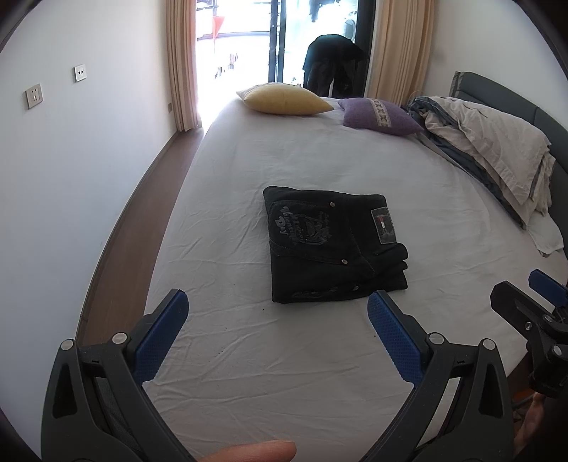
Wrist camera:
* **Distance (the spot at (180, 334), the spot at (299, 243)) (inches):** 8.6
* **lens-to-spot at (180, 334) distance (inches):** 10.1
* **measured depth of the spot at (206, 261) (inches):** 13.3
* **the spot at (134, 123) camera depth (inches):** 42.4
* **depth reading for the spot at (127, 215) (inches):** 44.8
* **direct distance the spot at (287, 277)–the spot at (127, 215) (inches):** 49.6
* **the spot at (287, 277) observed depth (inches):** 11.7
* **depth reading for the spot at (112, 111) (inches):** 32.3
